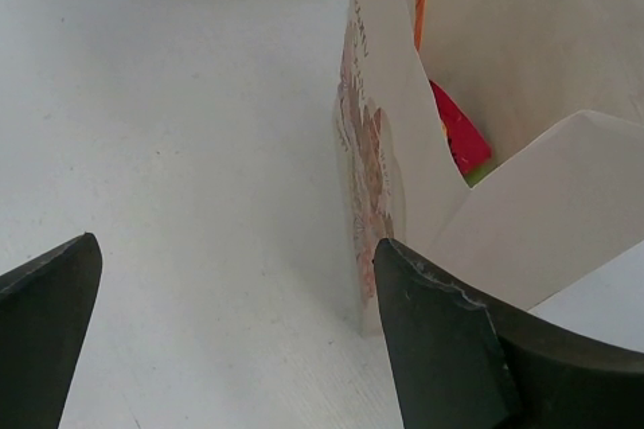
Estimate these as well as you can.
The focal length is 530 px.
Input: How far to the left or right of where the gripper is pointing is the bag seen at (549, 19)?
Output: right by 17.9 cm
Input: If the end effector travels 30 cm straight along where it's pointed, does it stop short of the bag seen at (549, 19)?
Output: no
